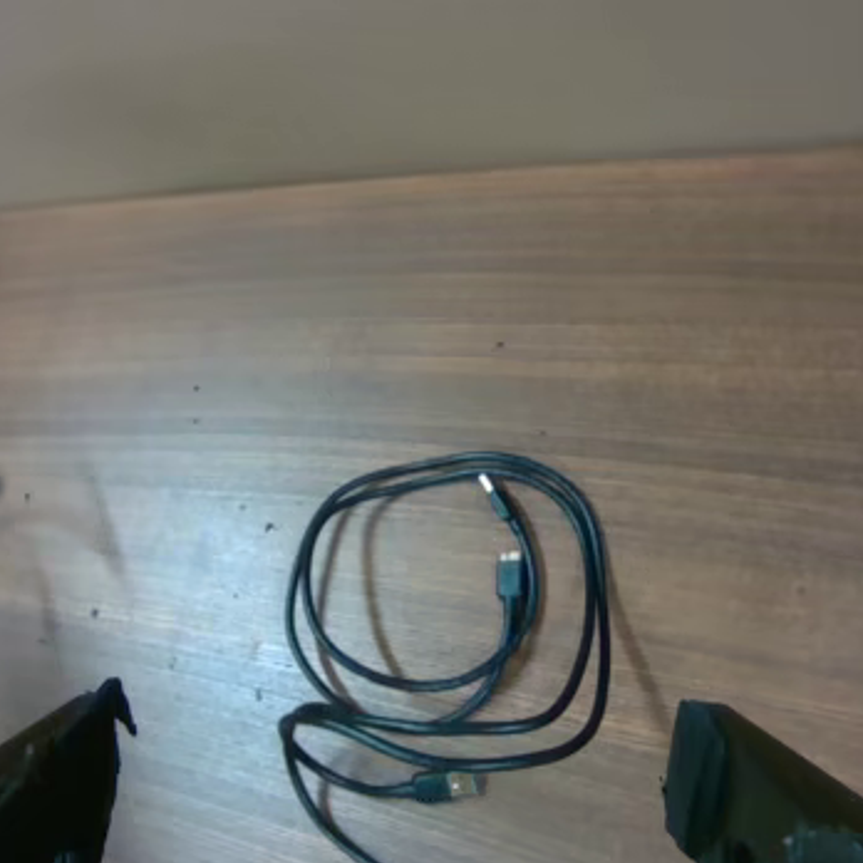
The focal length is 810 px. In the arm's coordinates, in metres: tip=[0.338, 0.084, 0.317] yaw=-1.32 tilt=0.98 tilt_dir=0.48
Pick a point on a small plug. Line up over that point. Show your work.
Small plug: pixel (437, 784)
Going straight down, the gripper lands at: (628, 855)
Error right in the image ≈ -0.091 m
Error up in the image ≈ 0.033 m
Image right, in the arm's axes = (cos(yaw), sin(yaw)) = (cos(-1.32), sin(-1.32)) = (0.248, -0.969)
Image up, in the arm's axes = (-sin(yaw), cos(yaw)) = (0.969, 0.248)
Move = error right × image right + error up × image up = -0.091 × (0.248, -0.969) + 0.033 × (0.969, 0.248) = (0.009, 0.096) m
Target = tip + move = (0.338, 0.084) + (0.009, 0.096) = (0.347, 0.180) m
Distance to move = √(0.009² + 0.096²) = 0.096 m
Lined up already (within 0.02 m)? 0.096 ≥ 0.02, so no
